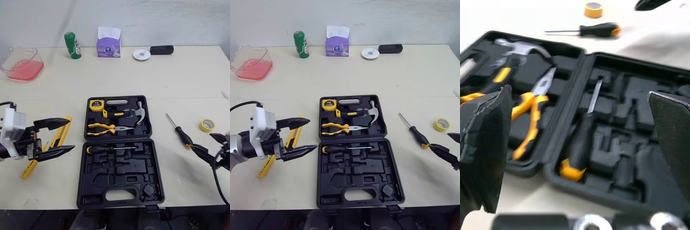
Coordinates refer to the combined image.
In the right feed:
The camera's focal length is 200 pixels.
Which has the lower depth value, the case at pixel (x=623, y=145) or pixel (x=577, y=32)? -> case at pixel (x=623, y=145)
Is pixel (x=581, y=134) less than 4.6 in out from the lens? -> nope
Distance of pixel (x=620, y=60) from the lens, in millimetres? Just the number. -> 320
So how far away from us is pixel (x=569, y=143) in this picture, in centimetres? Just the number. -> 22.5
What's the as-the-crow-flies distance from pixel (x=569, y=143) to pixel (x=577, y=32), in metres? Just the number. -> 0.296
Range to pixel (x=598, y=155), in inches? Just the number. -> 8.4
